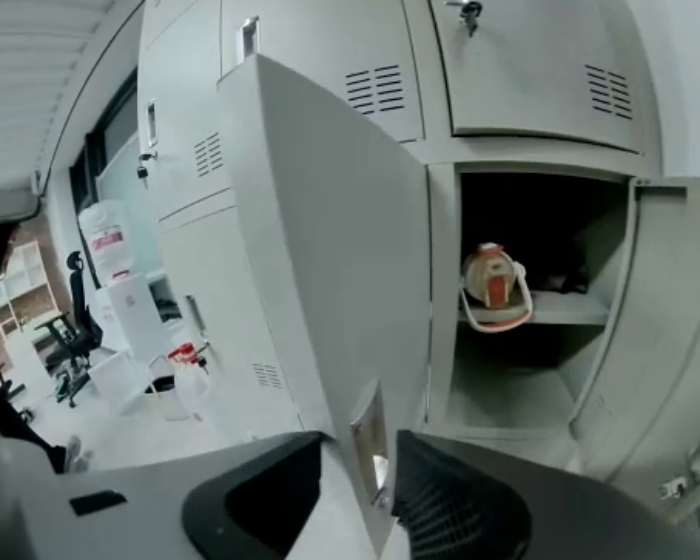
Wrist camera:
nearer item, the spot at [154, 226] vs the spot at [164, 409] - The spot at [154, 226]
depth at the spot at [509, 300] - 33.0cm
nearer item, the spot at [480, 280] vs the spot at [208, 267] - The spot at [480, 280]
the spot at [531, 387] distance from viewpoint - 38.5cm
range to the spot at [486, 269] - 31.0cm
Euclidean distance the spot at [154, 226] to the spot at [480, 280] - 66.9cm
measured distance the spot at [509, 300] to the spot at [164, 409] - 165.4cm
